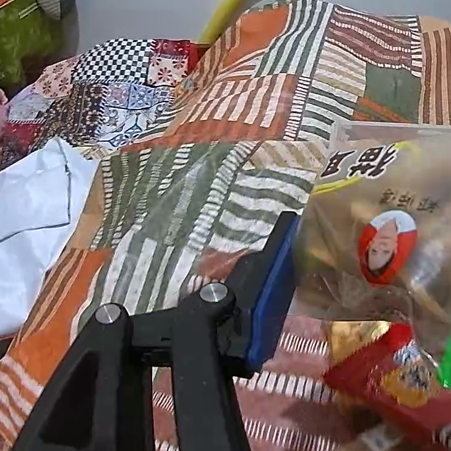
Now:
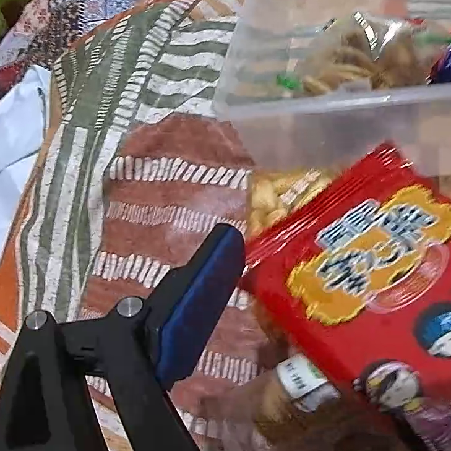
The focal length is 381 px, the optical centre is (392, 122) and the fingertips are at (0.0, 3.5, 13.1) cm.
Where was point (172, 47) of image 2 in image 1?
[238, 187]
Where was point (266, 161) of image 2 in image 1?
[342, 304]
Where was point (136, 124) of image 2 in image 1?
[210, 250]
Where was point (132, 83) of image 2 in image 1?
[205, 213]
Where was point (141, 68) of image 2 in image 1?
[213, 202]
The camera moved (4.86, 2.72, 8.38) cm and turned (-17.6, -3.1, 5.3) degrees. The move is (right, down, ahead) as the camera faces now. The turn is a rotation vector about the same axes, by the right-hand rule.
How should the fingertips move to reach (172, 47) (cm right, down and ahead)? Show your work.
Same point in image 1: (238, 187)
Lens distortion: too large to triangulate
Depth by eye ≈ 25.9 cm
Right of the camera ≈ -17.3 cm
Down from the camera ≈ -5.9 cm
From the fingertips = (right, down, depth) − fingertips = (-17.3, -5.9, 25.9) − (0.0, 3.5, 13.1) = (-17.3, -9.4, 12.8) cm
Between the fingers? no
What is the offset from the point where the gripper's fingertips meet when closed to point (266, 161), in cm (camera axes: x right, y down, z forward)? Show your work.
Same point in image 1: (342, 304)
Lens distortion: significant, but it mostly cancels in the depth
With the camera's turn undone = (342, 304) rotated by (17.6, 3.1, -5.3) degrees = (377, 177)
Disparity in x = 377 − 266 = 111 px
Pixels from centre = 377 − 392 = -15 px
Depth = (focal length × move right − pixels from centre × move ahead) ÷ disparity = (381 × 4.86 − (-15) × 8.38) ÷ 111 = (1851.66 − (-125.7)) ÷ 111 = 1977.36 ÷ 111 = 17.8 cm
Right of the camera ≈ -6.1 cm
Down from the camera ≈ 1.9 cm
From the fingertips = (right, down, depth) − fingertips = (-6.1, 1.9, 17.8) − (0.0, 3.5, 13.1) = (-6.1, -1.6, 4.7) cm
Between the fingers? no
